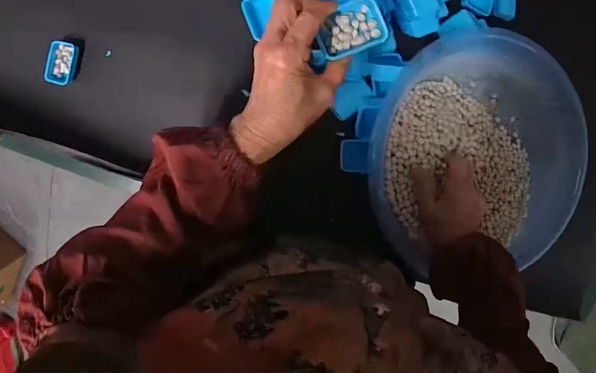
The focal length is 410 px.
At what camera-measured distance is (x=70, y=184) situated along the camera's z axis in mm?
1207

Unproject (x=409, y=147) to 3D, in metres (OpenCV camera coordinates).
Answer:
(0.134, -0.046, 0.469)

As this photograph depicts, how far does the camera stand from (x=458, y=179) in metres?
0.440

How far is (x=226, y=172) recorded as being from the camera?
0.966ft

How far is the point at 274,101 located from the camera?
11.43 inches

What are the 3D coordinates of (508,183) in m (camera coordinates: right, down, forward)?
(0.298, -0.004, 0.514)

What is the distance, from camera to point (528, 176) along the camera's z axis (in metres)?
0.518

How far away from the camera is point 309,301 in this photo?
243 millimetres

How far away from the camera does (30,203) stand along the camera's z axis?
1.247 metres

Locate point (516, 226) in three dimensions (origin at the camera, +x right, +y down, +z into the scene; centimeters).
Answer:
(30.8, 5.5, 50.6)

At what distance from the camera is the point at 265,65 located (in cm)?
28.3

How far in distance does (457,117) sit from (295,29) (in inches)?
11.64

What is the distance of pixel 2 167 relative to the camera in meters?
1.173
